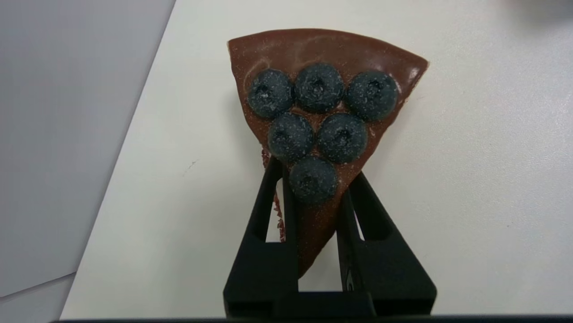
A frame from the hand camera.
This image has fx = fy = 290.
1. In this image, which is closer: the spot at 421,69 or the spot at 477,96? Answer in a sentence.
When the spot at 421,69 and the spot at 477,96 are compared by distance to the camera, the closer is the spot at 421,69.
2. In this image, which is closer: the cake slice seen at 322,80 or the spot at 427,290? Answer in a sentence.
When the cake slice seen at 322,80 and the spot at 427,290 are compared by distance to the camera, the closer is the spot at 427,290.
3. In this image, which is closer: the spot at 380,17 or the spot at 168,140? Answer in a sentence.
When the spot at 380,17 and the spot at 168,140 are compared by distance to the camera, the closer is the spot at 380,17.
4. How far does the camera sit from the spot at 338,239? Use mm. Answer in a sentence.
The camera depth at the spot at 338,239 is 109 millimeters.
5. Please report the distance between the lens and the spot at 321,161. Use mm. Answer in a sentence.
The spot at 321,161 appears at a camera distance of 99 millimeters.
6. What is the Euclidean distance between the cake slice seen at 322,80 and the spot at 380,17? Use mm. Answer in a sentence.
The vector from the cake slice seen at 322,80 to the spot at 380,17 has a length of 74 millimeters.
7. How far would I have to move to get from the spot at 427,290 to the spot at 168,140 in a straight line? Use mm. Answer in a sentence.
distance from the spot at 427,290 to the spot at 168,140 is roughly 166 millimeters
